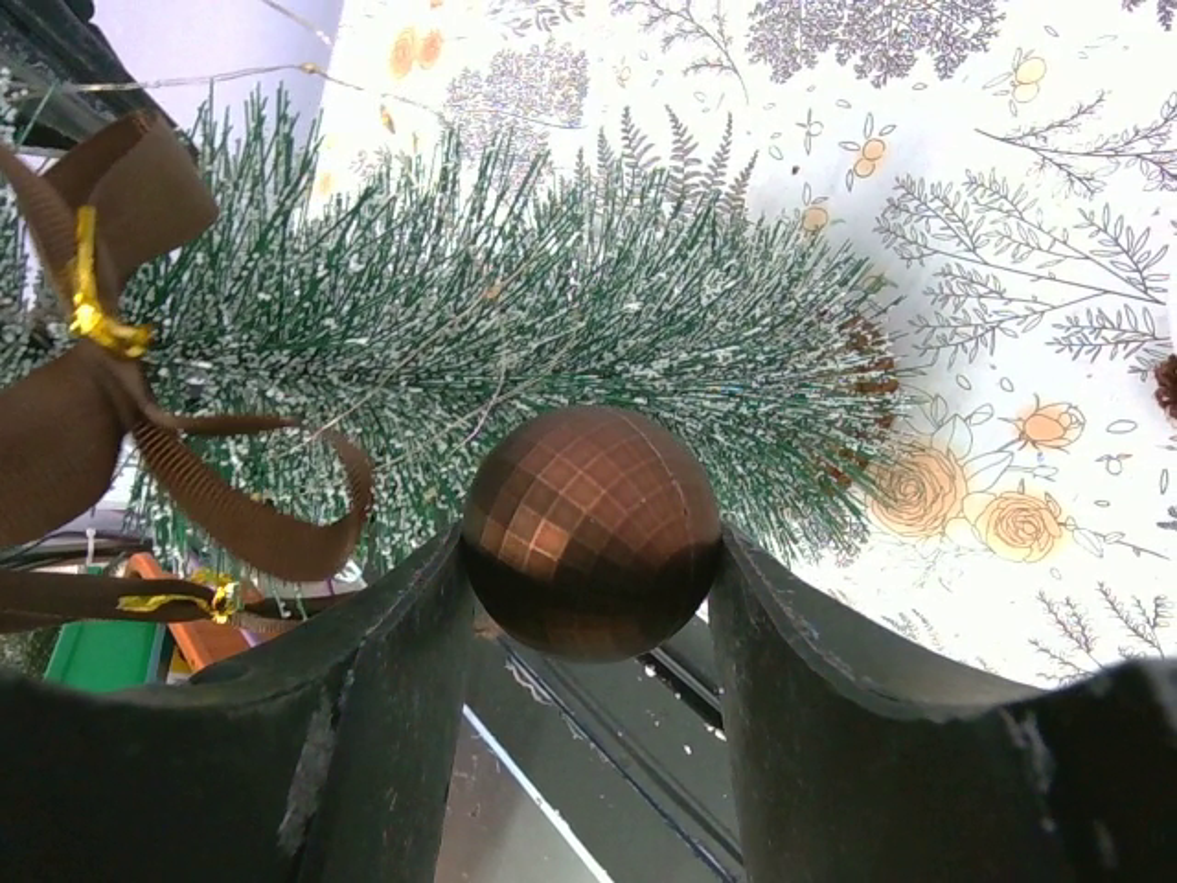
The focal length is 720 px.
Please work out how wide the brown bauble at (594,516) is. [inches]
1.8 inches
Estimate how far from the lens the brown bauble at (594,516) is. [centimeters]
11.8 centimeters
